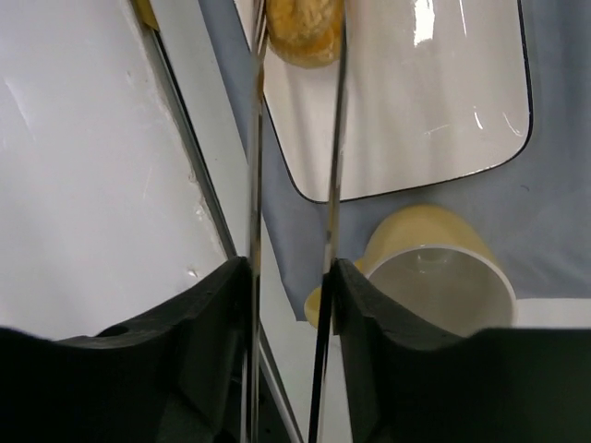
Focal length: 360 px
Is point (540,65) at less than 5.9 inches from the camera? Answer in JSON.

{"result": false}

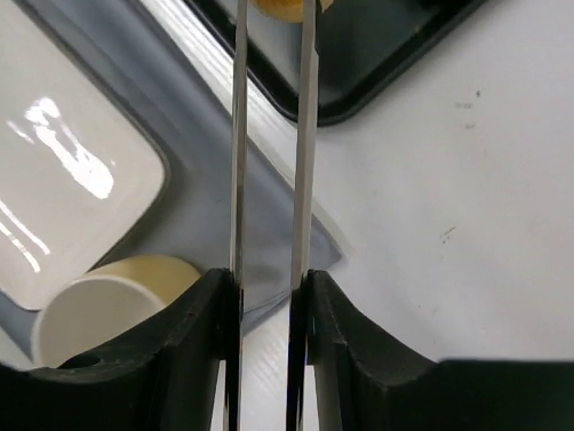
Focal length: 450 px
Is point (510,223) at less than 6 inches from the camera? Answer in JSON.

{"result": false}

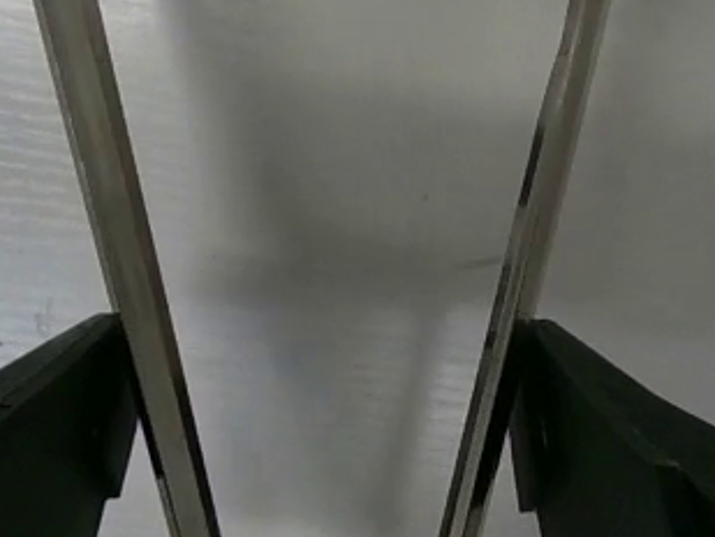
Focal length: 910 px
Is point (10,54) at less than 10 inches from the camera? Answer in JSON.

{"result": true}

